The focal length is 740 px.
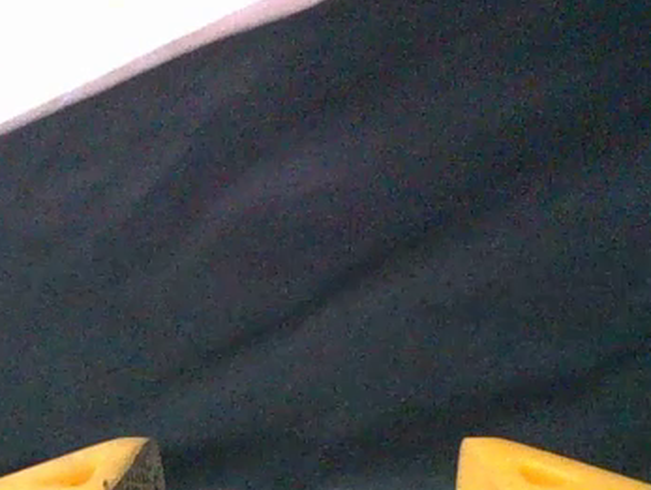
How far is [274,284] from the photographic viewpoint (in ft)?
0.70

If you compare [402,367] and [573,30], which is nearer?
[573,30]

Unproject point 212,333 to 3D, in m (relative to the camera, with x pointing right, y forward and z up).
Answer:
(-0.035, 0.229, -0.027)

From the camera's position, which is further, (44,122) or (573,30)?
(44,122)

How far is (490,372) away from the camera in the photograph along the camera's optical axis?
0.19 meters

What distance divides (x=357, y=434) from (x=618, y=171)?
10.0 cm

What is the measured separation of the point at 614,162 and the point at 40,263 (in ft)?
0.64

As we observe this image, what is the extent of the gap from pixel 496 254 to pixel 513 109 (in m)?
0.04

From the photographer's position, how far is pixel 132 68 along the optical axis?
228 millimetres

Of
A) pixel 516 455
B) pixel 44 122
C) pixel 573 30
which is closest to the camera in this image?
pixel 516 455

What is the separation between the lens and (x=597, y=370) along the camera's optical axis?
175mm

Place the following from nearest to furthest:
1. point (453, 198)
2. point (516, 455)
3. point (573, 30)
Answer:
1. point (516, 455)
2. point (573, 30)
3. point (453, 198)

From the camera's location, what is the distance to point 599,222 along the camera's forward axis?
0.551 ft

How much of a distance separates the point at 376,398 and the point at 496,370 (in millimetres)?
35

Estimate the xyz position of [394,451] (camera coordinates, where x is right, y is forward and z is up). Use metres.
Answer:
(0.019, 0.205, -0.056)

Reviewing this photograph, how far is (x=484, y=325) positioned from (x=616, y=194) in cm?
4.5

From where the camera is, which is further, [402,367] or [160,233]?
[160,233]

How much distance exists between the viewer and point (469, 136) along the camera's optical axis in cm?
17.8

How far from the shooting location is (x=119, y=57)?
0.23 metres

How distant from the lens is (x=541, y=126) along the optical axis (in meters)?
0.17

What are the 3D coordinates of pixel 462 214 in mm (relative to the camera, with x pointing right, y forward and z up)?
(34, 183, 8)

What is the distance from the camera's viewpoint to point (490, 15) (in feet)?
0.56

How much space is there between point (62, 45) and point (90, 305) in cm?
8.8
